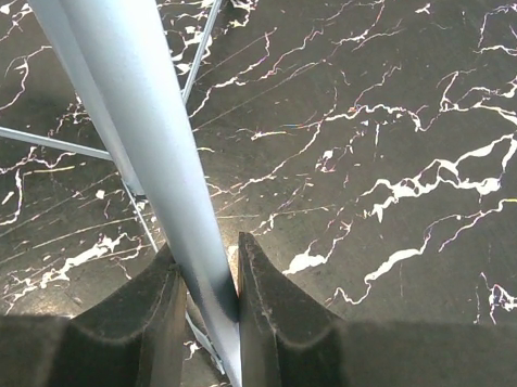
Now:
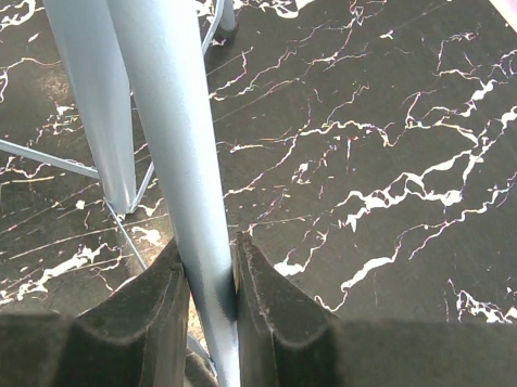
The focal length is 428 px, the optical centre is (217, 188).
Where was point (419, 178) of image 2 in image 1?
[453, 165]
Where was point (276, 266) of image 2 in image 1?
[297, 257]
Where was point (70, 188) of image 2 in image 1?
[90, 177]
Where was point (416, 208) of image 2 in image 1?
[448, 197]
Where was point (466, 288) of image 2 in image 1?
[500, 282]
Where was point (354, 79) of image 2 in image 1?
[385, 59]
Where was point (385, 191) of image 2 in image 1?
[414, 179]
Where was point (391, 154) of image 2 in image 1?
[423, 139]
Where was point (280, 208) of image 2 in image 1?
[303, 197]
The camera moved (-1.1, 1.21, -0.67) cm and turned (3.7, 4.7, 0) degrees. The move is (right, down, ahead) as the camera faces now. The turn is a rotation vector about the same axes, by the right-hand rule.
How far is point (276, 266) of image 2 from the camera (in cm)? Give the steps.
In image 1: (297, 257)
Lens distortion: small
With the camera's turn undone = (297, 257) rotated by (-3.7, -4.7, 0) degrees = (262, 285)
Parallax in y = 285 - 266 = 19 px
Pixels from centre = 285 - 188 = 97 px
Depth = (focal length * move down - pixels from centre * move ahead) / parallax = (428 * 1.21 - 97 * (-0.67)) / 19 = (517.88 - (-64.99)) / 19 = 582.87 / 19 = 30.7 cm
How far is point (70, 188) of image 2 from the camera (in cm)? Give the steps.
In image 1: (90, 177)
Lens distortion: small
With the camera's turn undone = (90, 177) rotated by (-3.7, -4.7, 0) degrees = (51, 205)
Parallax in x = 51 - 70 = -19 px
Pixels from centre = 51 - 217 = -166 px
Depth = (focal length * move right - pixels from centre * move ahead) / parallax = (428 * (-1.1) - (-166) * (-0.67)) / (-19) = (-470.8 - 111.22) / (-19) = -582.02 / (-19) = 30.6 cm
